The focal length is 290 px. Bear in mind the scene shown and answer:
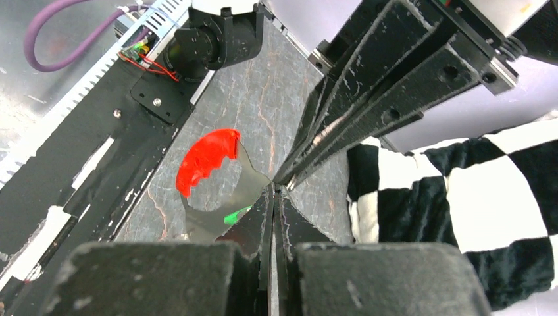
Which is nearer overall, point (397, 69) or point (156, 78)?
point (397, 69)

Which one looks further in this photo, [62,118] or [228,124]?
[228,124]

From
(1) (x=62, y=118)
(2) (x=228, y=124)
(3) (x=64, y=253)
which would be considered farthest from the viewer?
(2) (x=228, y=124)

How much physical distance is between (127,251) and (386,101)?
0.449 feet

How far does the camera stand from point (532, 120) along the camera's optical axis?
0.676 meters

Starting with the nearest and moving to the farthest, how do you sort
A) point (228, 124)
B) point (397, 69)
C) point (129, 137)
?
point (397, 69) → point (129, 137) → point (228, 124)

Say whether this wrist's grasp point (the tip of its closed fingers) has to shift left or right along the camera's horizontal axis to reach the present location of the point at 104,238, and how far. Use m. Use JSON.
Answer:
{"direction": "left", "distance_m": 0.198}

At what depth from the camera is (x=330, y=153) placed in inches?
6.38

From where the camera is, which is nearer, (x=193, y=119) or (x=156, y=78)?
(x=156, y=78)

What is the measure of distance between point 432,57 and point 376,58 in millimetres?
24

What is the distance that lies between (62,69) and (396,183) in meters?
0.550

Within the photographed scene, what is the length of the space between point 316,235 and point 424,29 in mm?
96

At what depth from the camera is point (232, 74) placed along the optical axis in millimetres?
494

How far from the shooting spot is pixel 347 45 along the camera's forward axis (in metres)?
0.167

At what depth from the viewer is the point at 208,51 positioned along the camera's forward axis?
0.330 meters

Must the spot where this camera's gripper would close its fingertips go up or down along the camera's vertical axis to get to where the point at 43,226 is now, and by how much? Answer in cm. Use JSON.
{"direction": "down", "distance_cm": 5.3}

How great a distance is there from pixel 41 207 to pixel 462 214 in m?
0.619

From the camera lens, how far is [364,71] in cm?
13.9

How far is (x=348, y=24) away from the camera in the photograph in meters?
0.153

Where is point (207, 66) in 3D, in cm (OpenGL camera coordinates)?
(-8.6, 11.4, -34.9)

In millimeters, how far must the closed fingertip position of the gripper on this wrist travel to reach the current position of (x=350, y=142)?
50

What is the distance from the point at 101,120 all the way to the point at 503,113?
2.757 ft

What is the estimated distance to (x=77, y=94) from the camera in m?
0.335

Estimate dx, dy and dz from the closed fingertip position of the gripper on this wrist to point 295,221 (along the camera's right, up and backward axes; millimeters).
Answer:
(8, -4, 54)

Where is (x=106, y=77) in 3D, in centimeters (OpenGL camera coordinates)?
(-21.6, 10.3, -35.7)

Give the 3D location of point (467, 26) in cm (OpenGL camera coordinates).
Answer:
(7.9, 5.6, -11.8)

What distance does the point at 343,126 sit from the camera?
0.155 meters
